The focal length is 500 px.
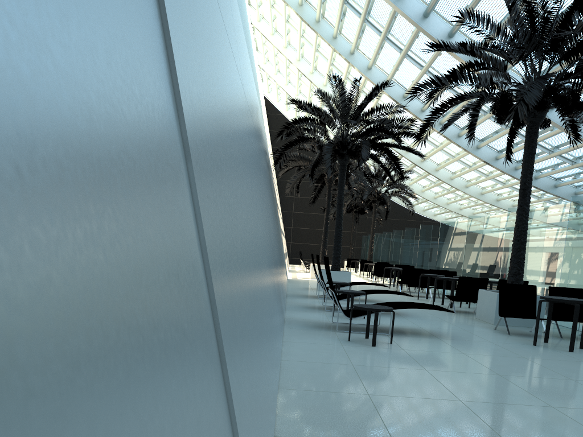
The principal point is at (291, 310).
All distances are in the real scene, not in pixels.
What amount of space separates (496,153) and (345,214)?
63.4 feet

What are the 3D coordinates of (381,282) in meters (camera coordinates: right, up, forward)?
(4.16, 1.31, 22.90)

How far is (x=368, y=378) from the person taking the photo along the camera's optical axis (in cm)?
499

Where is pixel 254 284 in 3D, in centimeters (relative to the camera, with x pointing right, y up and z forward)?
(-26, 19, 350)

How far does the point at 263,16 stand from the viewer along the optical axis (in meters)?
26.4

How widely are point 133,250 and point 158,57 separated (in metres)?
0.84

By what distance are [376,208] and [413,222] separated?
12.5 meters

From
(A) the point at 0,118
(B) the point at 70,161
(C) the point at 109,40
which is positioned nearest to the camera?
(A) the point at 0,118

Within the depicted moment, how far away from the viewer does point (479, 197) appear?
90.5 feet

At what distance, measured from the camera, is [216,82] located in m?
2.98

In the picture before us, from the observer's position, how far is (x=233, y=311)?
7.15ft

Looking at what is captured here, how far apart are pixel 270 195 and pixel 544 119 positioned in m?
6.18

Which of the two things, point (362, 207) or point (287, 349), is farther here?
point (362, 207)

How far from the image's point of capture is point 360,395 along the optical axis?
172 inches

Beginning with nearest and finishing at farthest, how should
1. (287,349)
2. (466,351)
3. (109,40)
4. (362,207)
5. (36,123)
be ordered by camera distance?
1. (36,123)
2. (109,40)
3. (287,349)
4. (466,351)
5. (362,207)

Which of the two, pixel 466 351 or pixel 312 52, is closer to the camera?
pixel 466 351

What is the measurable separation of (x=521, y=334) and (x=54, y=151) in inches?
367

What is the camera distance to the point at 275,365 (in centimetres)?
453

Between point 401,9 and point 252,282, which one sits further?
point 401,9

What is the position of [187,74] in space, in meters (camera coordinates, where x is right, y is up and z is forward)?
(-0.40, 0.90, 1.89)

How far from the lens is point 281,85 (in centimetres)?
3262

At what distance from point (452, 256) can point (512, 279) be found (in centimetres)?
795

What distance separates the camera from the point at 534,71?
868 cm
